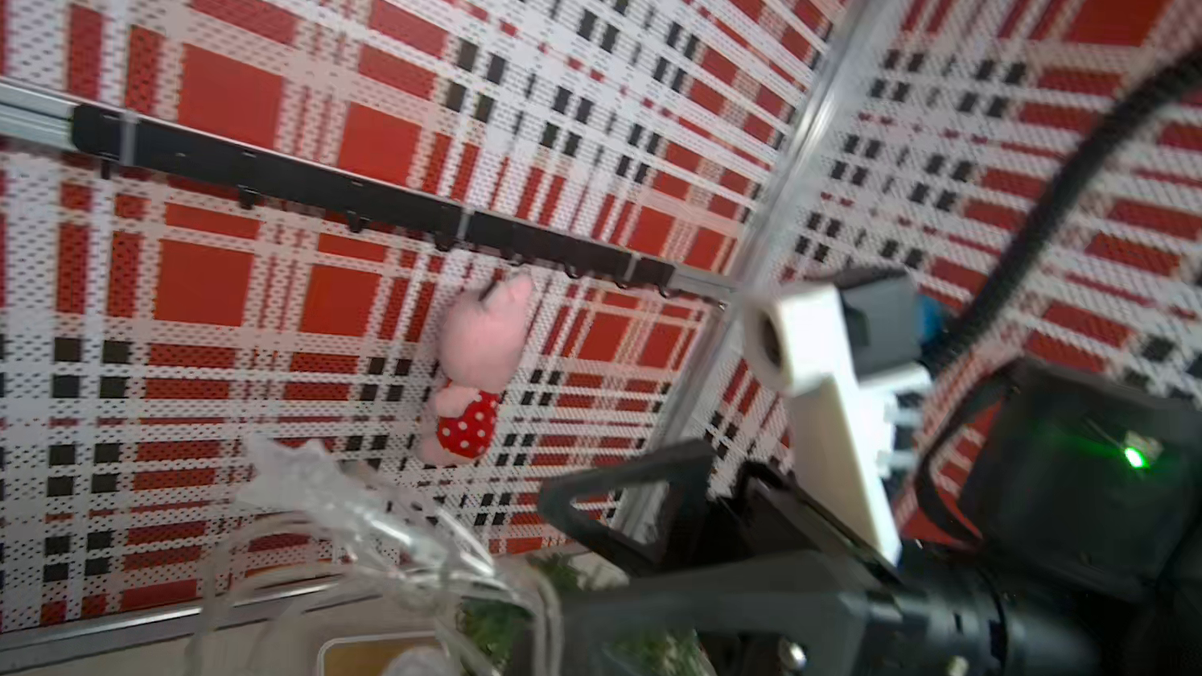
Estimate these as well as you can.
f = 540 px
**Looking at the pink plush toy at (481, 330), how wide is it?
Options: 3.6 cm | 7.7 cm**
7.7 cm

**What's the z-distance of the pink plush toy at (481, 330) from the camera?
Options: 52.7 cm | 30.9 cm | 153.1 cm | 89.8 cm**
52.7 cm

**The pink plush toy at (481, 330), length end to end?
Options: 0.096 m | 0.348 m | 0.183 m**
0.183 m

